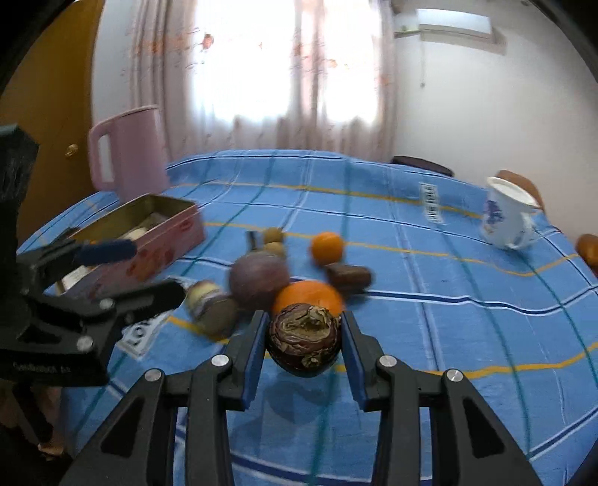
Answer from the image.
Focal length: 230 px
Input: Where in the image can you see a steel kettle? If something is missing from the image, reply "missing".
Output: missing
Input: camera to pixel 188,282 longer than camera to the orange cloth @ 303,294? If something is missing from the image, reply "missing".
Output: missing
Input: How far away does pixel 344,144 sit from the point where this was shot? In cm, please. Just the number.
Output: 174.0
